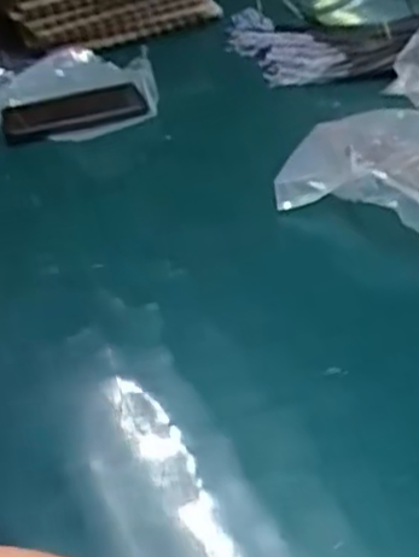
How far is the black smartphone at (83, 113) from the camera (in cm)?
92.9
